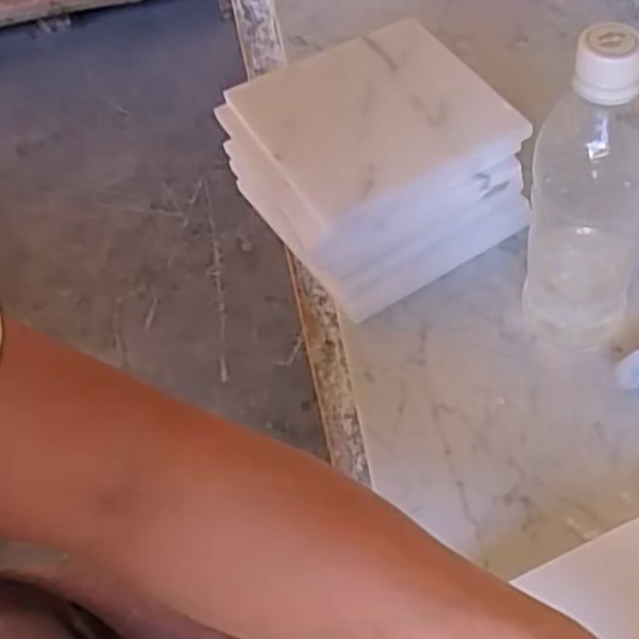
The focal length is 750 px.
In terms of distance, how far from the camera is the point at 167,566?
282mm

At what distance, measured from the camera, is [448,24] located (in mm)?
679

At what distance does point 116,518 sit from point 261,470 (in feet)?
0.17

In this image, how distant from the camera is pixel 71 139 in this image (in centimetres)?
205.3

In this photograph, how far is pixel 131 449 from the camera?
286 mm

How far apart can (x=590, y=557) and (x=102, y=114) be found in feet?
6.39

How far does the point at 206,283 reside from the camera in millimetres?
1617

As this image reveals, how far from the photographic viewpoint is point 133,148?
77.68 inches

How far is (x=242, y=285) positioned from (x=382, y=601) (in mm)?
1382

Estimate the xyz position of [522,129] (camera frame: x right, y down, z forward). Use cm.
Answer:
(13.3, -12.4, 46.8)

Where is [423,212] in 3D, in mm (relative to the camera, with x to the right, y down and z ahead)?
(71, -70, 483)

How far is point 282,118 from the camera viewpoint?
520 mm

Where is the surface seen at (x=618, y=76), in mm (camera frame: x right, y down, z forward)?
(129, -106, 303)

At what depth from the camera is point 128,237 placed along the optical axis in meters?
1.72

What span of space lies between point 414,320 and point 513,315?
0.215ft

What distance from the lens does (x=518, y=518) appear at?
15.92 inches

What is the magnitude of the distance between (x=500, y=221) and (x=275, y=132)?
0.16 meters

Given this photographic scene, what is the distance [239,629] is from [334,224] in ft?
0.81
